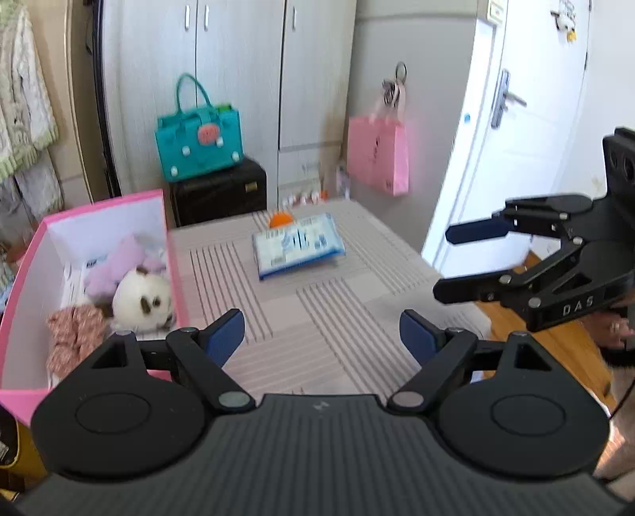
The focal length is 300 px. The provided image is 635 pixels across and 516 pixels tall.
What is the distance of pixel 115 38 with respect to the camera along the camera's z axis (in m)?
0.636

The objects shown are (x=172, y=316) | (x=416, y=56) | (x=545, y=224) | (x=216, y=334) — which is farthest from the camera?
(x=416, y=56)

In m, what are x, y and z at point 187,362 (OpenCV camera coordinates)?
(-0.039, 0.034, 0.075)

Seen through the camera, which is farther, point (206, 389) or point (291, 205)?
point (291, 205)

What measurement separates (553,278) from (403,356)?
22.3 centimetres

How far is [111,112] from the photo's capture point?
781mm

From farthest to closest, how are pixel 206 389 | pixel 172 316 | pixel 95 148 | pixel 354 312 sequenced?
pixel 95 148
pixel 354 312
pixel 172 316
pixel 206 389

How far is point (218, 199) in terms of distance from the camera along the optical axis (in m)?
0.983

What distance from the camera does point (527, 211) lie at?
19.0 centimetres

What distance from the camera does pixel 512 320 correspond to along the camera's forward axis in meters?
1.179

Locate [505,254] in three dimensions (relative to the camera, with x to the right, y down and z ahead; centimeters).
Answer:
(100.8, 5.1, 138.1)

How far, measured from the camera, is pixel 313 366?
0.994 ft

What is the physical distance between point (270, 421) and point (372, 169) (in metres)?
1.152

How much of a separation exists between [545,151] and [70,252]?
1.647 metres

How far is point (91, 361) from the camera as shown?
0.205 ft

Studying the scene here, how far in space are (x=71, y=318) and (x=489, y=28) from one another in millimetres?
1167

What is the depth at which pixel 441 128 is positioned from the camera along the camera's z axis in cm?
86.4

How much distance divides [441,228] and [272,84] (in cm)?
87.4

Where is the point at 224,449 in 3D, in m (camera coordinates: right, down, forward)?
(-0.017, 0.036, 0.041)

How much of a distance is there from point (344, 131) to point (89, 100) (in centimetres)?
121.7

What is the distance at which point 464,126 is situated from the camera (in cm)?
81.1

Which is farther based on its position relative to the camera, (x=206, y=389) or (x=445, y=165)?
(x=445, y=165)

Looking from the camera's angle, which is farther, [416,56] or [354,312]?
[416,56]
